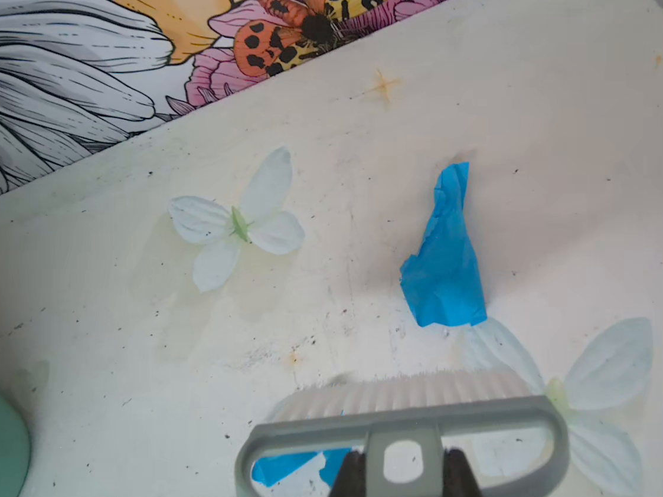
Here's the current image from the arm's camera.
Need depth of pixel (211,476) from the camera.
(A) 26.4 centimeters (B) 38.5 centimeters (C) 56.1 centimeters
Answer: (A) 26.4 centimeters
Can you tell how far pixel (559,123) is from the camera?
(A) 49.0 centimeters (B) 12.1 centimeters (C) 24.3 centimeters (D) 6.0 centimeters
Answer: (C) 24.3 centimeters
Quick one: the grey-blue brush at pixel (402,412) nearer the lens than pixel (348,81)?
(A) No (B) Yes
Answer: (B) Yes
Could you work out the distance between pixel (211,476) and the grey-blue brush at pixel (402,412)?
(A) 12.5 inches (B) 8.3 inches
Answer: (B) 8.3 inches
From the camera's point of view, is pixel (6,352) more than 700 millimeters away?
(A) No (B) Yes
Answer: (A) No
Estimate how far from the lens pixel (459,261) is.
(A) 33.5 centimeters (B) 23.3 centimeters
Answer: (B) 23.3 centimeters
